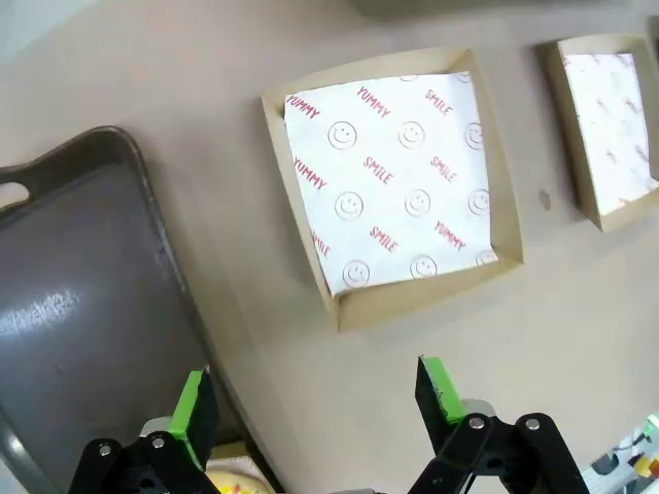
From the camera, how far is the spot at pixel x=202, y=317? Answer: 238 mm
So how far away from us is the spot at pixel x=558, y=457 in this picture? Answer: 72 mm
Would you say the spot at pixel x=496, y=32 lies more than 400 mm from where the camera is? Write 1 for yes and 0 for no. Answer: 0
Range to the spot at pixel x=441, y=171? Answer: 233 mm
